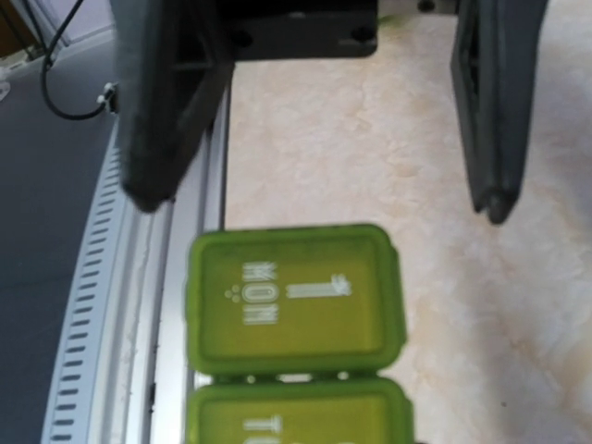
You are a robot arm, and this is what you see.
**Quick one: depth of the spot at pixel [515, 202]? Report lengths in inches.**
3.2 in

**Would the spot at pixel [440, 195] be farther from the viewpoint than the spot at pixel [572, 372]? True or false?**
True

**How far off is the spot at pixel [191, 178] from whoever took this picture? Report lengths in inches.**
15.6 in

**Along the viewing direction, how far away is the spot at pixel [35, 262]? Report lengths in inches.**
15.4 in

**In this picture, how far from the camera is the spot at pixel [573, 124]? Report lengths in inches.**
12.6 in

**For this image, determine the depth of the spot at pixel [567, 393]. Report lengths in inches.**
8.6 in

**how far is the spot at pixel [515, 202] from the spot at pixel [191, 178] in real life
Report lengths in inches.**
13.4 in

